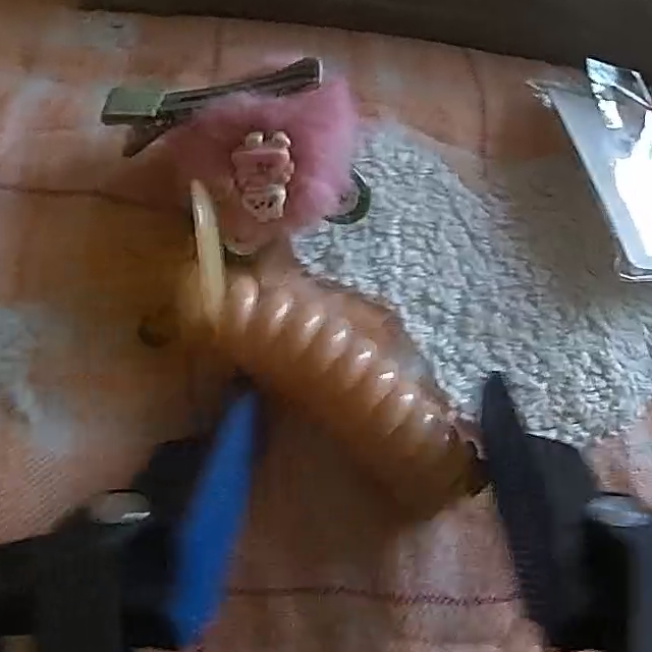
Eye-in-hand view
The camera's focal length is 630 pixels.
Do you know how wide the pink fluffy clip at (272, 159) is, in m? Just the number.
0.032
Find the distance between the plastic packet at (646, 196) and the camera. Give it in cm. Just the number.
16.4
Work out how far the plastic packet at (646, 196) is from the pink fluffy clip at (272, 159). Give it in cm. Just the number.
10.9
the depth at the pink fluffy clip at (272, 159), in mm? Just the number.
113
